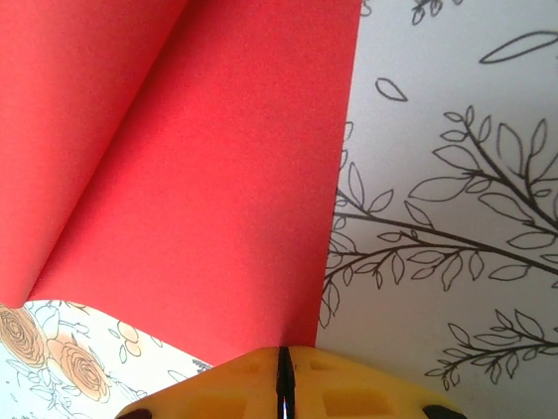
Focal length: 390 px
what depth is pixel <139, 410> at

6.2 cm

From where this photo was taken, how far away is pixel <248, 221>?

8.2 cm

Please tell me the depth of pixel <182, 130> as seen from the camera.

8.1 cm

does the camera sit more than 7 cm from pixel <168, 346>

Yes

